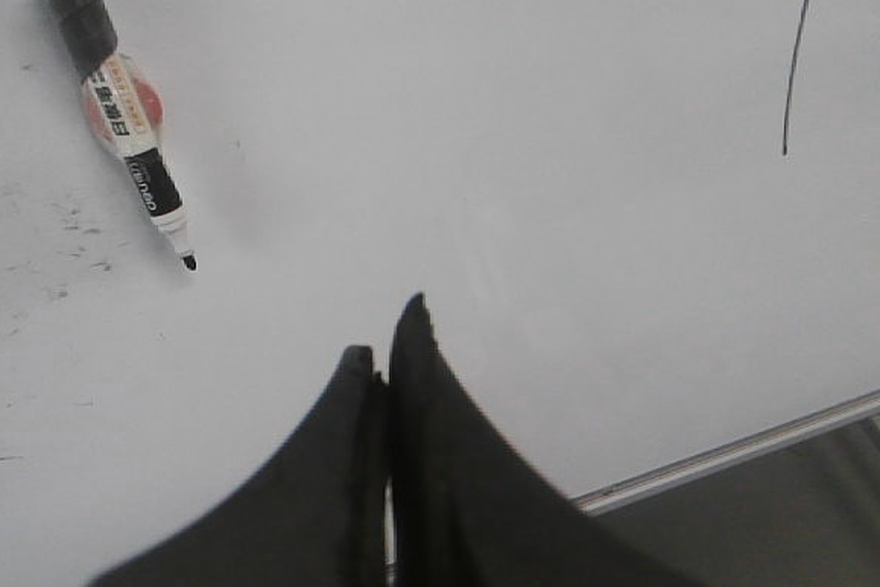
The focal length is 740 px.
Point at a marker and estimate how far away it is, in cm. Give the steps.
Pixel: (122, 105)
Endpoints: (91, 125), (155, 93)
Apparent size = sqrt((155 - 91)^2 + (125 - 93)^2) = 72 px
Actual size: about 2.9 cm
Depth = focal length * actual size / apparent size = 740 * 2.9 / 72 = 29.8 cm
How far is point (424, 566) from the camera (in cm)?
7.8
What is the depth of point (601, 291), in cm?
41.5
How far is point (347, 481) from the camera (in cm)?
7.9
